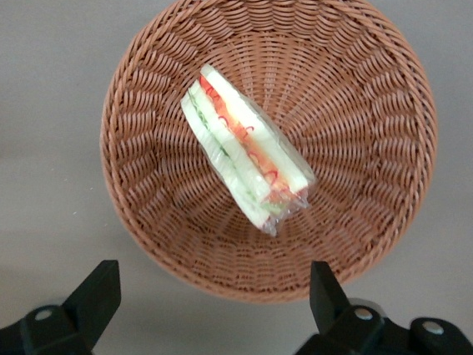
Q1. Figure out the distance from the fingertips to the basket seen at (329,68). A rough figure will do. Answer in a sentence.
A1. The basket sits 22 cm from the gripper's fingertips.

